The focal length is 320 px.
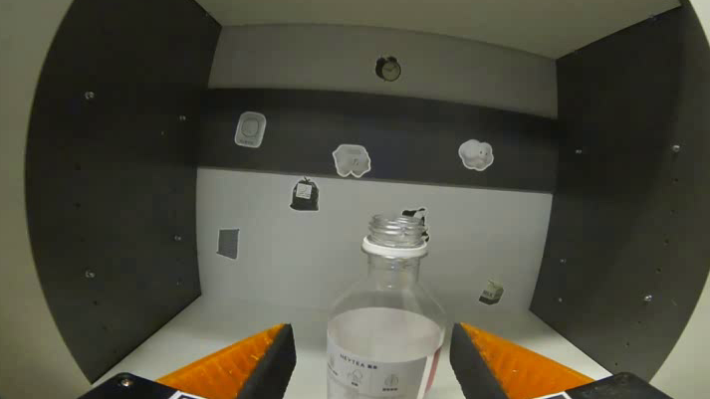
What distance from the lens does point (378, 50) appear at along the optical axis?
1.164 feet

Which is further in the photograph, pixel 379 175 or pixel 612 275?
pixel 379 175

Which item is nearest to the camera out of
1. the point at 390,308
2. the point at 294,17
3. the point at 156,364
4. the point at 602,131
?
the point at 390,308

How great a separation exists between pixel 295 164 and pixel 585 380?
363 millimetres

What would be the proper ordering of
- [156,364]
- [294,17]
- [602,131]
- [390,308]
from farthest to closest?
1. [294,17]
2. [602,131]
3. [156,364]
4. [390,308]

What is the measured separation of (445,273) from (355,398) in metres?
0.29

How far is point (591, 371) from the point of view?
0.717 ft

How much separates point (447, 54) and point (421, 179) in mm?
187

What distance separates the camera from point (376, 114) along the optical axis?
367 mm

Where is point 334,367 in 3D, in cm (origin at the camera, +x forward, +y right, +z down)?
(13.7, -1.1, 9.4)

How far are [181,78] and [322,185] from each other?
226 millimetres

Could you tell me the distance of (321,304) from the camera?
408 millimetres

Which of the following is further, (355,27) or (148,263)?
(355,27)

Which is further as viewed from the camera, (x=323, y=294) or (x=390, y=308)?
(x=323, y=294)

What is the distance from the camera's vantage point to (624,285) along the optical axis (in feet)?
0.72

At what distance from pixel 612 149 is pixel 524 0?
20.5cm

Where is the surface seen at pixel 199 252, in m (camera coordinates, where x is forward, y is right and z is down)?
(0.401, -0.217, 0.084)

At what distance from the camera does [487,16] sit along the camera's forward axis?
0.29 metres

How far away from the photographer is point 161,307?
11.76 inches

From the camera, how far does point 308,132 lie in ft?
1.22

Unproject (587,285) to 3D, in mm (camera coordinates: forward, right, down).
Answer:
(283, 265, 116)

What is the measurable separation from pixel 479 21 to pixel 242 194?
38.1 centimetres

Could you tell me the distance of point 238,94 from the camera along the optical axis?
367mm
